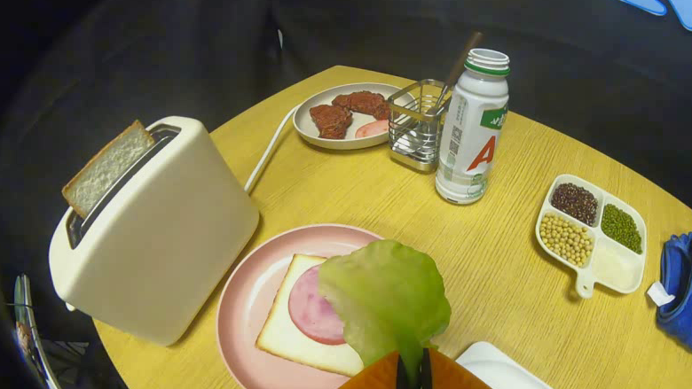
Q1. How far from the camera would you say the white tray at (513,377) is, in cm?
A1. 16.7 centimeters

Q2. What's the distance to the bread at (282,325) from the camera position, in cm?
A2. 23.0 centimeters

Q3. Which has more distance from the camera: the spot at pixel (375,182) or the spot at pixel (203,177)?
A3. the spot at pixel (375,182)

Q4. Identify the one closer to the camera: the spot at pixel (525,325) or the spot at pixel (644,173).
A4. the spot at pixel (525,325)

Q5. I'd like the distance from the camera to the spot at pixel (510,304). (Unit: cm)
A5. 23.0 centimeters

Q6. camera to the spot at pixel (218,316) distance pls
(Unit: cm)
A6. 24.7 centimeters

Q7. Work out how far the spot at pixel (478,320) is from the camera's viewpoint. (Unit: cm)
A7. 22.8 centimeters

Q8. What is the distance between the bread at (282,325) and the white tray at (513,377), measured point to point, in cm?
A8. 21.1 centimeters

